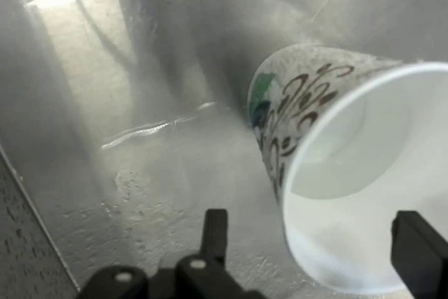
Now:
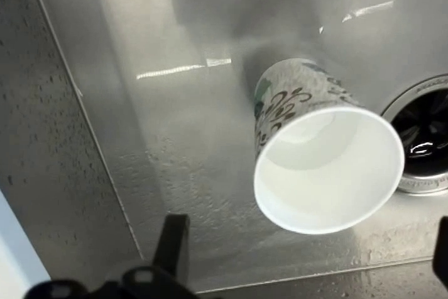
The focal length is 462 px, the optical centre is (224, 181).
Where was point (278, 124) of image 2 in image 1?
[311, 115]
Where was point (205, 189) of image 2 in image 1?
[192, 247]
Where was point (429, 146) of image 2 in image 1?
out of view
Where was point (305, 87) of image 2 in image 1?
[336, 62]
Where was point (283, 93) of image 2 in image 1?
[302, 77]
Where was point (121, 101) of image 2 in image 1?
[57, 133]
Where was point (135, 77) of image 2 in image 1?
[72, 95]
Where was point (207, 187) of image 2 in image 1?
[195, 244]
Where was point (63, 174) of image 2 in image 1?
out of view
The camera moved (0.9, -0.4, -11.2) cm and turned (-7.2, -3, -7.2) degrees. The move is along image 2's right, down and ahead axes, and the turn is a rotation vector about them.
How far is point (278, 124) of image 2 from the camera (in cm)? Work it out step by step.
Match in image 1: (311, 115)
Lens distortion: small
With the camera's turn undone = (311, 115) rotated by (7.2, 3, 7.2) degrees = (350, 67)
Shift in x = 350 − 278 = 72 px
Pixels from centre = 350 − 224 = 126 px
Depth = (focal length × move right − pixels from centre × move ahead) / shift = (462 × 0.9 − 126 × (-11.2)) / 72 = (415.8 − (-1411.2)) / 72 = 1827 / 72 = 25.4 cm
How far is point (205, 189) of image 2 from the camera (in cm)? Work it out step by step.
Match in image 1: (192, 247)
Lens distortion: small
With the camera's turn undone = (192, 247) rotated by (7.2, 3, 7.2) degrees = (212, 186)
Shift in x = 212 − 205 = 7 px, too small to triangulate
Estimated depth ≈ 40.6 cm
